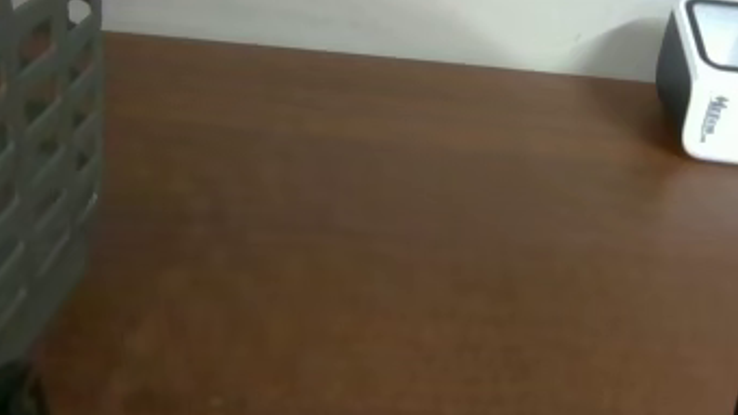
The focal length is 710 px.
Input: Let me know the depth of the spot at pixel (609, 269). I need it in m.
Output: 0.397 meters
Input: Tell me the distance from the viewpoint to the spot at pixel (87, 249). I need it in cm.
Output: 35.6 centimeters
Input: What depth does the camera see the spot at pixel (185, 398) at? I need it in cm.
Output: 31.0 centimeters
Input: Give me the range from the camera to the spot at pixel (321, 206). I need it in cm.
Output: 42.8 centimeters
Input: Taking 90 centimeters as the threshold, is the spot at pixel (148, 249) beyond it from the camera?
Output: no
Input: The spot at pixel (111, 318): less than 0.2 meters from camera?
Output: no
